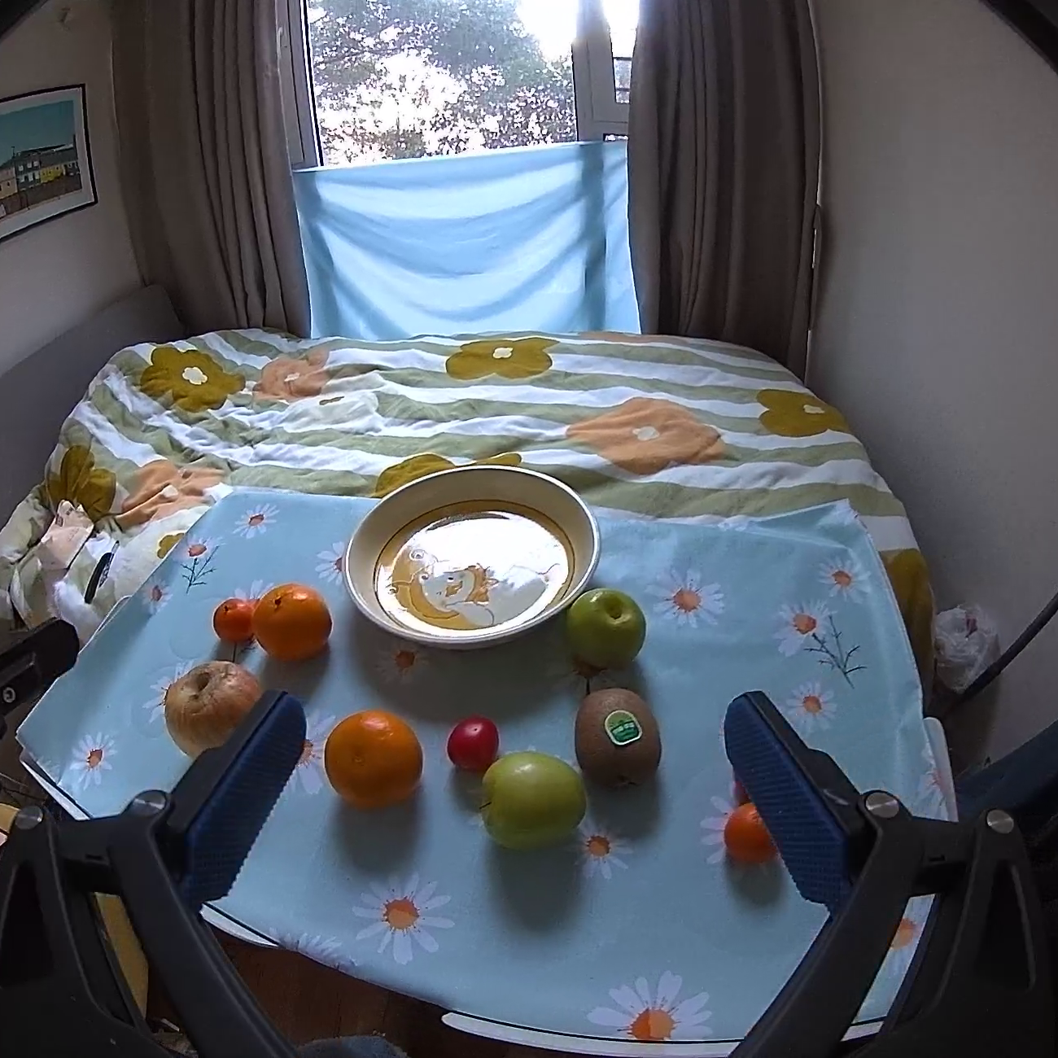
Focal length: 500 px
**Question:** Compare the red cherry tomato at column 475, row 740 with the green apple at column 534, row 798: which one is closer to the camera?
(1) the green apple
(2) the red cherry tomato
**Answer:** (1)

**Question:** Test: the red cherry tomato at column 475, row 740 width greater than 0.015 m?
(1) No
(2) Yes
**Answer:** (2)

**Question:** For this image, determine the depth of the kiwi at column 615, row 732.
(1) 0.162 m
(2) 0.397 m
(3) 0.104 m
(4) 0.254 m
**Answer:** (4)

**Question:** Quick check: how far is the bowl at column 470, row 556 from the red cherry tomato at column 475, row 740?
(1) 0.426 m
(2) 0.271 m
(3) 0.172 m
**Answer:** (3)

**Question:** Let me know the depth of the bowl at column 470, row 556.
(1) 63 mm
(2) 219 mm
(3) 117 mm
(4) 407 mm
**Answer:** (4)

